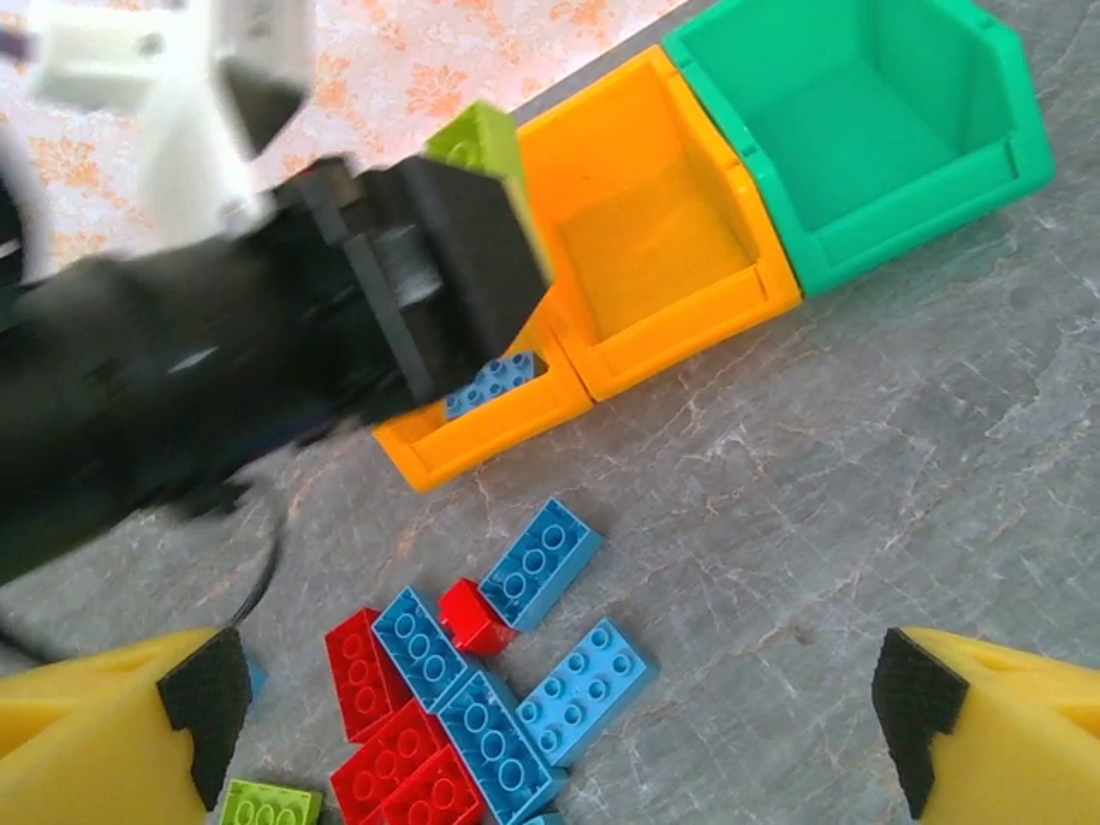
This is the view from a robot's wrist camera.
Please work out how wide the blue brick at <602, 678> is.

3.5 centimeters

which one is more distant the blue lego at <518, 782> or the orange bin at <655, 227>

the orange bin

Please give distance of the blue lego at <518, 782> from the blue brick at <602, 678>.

6.2 centimeters

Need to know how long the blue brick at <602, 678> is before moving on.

6.3 centimeters

